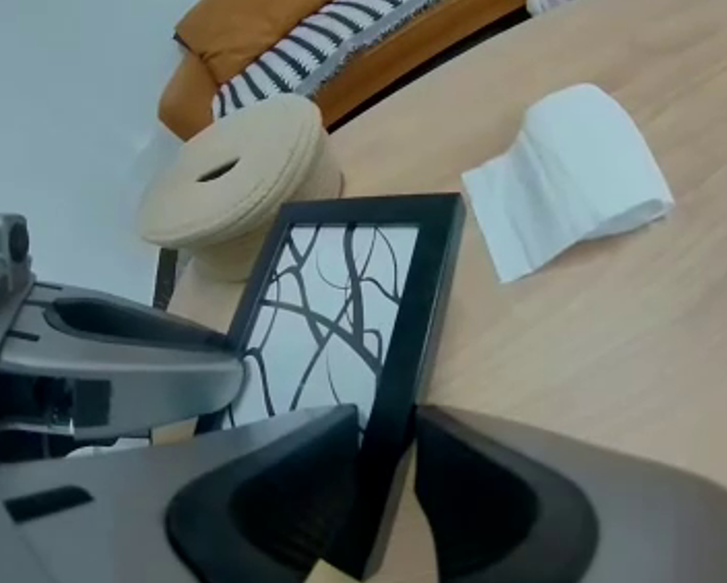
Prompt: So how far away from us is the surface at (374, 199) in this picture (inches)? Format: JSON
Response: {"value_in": 5.5}

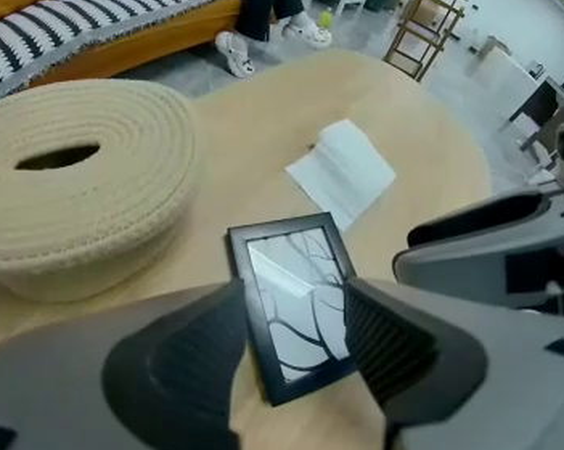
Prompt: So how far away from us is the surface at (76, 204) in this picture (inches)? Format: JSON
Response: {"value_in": 4.5}

